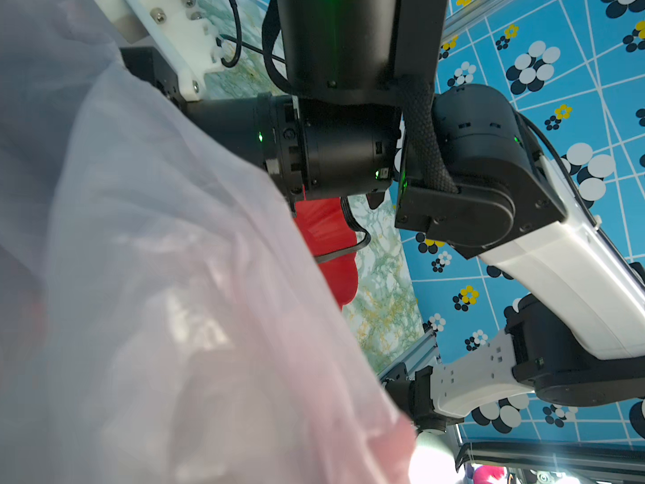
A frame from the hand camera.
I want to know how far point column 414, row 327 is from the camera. about 79.1 centimetres
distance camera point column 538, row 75 about 67.6 centimetres
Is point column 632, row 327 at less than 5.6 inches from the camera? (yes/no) no
